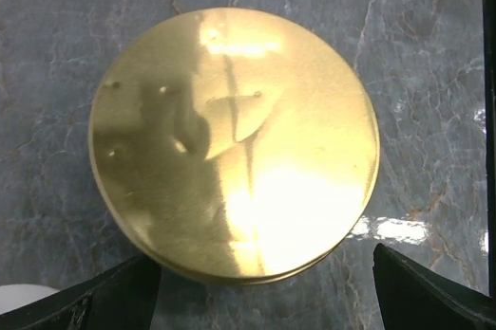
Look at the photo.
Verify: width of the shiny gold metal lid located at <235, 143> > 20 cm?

no

